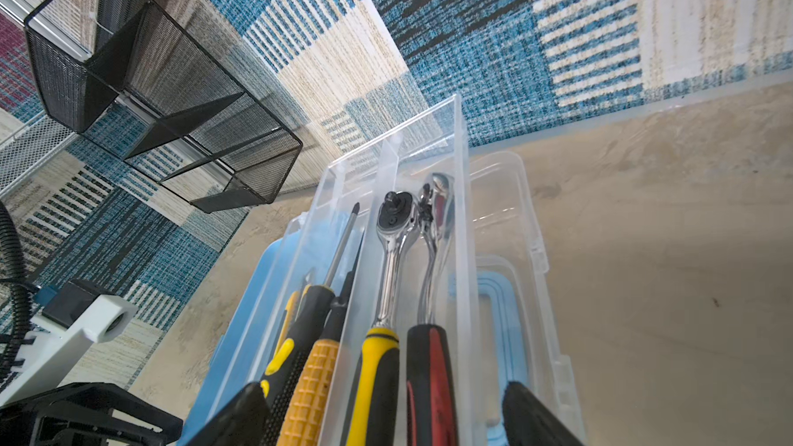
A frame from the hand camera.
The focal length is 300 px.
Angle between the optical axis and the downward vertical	55°
